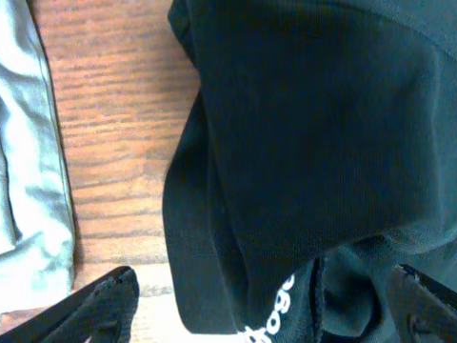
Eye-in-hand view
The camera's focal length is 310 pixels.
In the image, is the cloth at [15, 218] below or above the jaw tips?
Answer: above
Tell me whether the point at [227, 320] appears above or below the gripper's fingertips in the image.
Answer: below
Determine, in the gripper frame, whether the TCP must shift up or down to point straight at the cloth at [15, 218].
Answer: down
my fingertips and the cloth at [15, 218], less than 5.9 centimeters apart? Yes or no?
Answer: no
